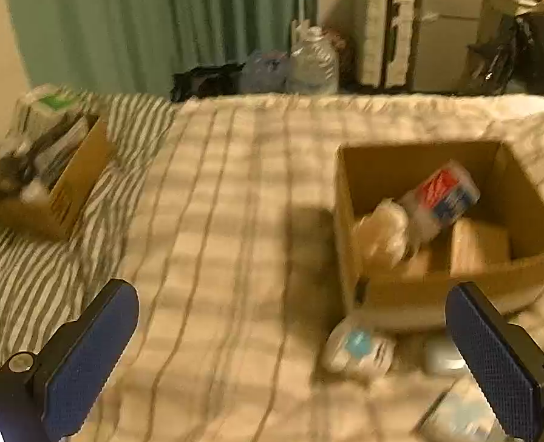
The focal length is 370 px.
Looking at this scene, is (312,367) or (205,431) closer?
(205,431)

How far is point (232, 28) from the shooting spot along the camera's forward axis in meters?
2.180

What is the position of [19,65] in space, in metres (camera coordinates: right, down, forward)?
(-0.588, -0.332, 0.659)

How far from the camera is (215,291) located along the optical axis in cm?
36.9

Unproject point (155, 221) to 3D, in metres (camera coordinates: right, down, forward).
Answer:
(-0.138, 0.003, 0.429)

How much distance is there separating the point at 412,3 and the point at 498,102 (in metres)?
1.207

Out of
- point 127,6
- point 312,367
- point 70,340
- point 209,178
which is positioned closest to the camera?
point 70,340

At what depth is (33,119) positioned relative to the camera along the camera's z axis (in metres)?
0.474

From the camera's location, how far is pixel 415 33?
5.877 feet

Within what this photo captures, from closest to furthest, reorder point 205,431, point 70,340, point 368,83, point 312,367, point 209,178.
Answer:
1. point 70,340
2. point 205,431
3. point 312,367
4. point 209,178
5. point 368,83

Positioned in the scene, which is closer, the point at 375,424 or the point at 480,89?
the point at 375,424

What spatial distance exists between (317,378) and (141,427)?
0.159 m

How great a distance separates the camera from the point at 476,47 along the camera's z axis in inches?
59.54

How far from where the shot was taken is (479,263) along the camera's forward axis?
0.366m

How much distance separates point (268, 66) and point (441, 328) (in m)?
1.877

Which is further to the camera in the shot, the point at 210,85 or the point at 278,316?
the point at 210,85

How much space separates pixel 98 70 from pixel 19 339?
1.089 meters

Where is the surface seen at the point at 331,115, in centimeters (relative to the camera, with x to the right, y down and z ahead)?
(10.1, -17.7, 60.7)

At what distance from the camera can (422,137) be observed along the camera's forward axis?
57.6 cm

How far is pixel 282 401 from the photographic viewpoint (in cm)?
28.5

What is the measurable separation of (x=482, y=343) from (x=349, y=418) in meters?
0.220

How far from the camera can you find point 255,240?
0.415 meters

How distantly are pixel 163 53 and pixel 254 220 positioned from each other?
189.5 centimetres
